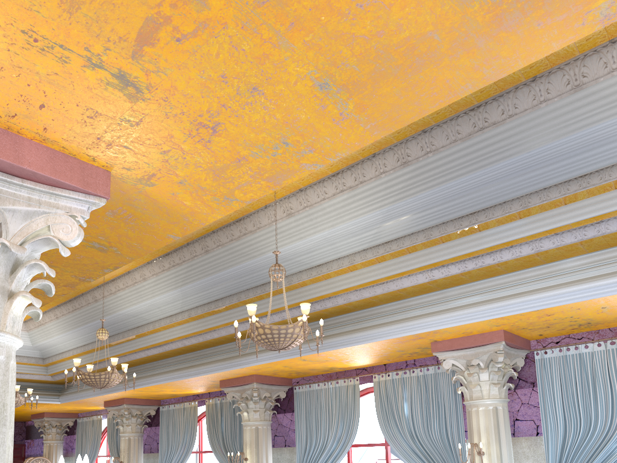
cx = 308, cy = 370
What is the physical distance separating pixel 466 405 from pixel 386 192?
3.27 metres

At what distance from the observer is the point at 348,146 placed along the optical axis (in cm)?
255

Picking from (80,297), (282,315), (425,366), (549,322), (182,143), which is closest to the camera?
(182,143)

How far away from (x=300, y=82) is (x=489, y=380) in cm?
577

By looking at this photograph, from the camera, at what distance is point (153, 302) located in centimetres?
914

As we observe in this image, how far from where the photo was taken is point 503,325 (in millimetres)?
6530

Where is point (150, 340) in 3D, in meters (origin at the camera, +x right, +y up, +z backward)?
(-3.04, 0.58, -9.94)

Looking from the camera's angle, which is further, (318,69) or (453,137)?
(453,137)

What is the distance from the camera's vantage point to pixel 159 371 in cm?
1078

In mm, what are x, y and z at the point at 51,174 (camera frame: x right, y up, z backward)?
(-1223, 931, -2456)

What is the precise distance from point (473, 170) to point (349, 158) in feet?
4.46

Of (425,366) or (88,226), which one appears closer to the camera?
(88,226)

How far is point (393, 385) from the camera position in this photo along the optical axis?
8908 mm

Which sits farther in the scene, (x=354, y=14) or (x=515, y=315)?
(x=515, y=315)

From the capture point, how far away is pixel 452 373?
819 centimetres

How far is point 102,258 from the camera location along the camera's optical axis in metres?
3.87

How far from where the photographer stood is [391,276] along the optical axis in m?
6.51

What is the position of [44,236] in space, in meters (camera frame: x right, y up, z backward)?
(-1.30, 0.66, -2.55)

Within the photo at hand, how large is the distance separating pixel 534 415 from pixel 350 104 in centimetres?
631

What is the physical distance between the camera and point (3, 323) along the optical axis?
247 cm

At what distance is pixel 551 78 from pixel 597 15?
123 inches

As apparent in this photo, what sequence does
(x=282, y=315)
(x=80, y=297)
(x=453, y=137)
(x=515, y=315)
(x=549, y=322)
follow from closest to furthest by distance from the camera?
(x=453, y=137), (x=515, y=315), (x=549, y=322), (x=282, y=315), (x=80, y=297)

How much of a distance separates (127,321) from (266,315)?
3466 mm
